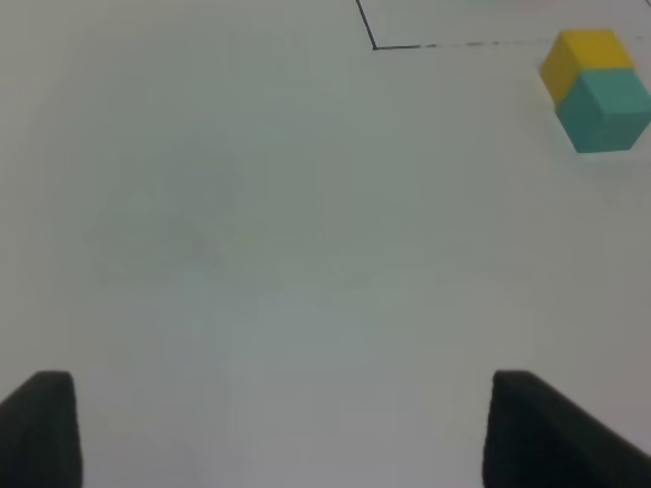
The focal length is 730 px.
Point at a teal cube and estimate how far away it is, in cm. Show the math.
Location: (604, 114)
Opposite edges: (603, 69), (603, 151)
Apparent size = 151 - 69 = 82 px
Physical size: about 5.2 cm
Depth = focal length * physical size / apparent size = 730 * 5.2 / 82 = 46.3 cm
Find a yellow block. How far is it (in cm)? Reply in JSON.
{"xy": [579, 50], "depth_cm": 48.9}
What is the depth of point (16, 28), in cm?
50.7
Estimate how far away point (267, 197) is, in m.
0.439
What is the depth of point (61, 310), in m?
0.380
